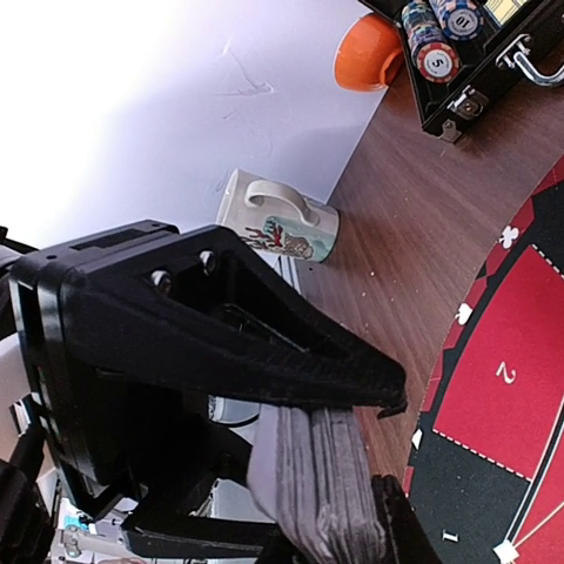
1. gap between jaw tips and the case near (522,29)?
Approx. 0.288 m.
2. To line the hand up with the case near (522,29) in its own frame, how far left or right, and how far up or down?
Right by 0.123 m, up by 0.158 m.
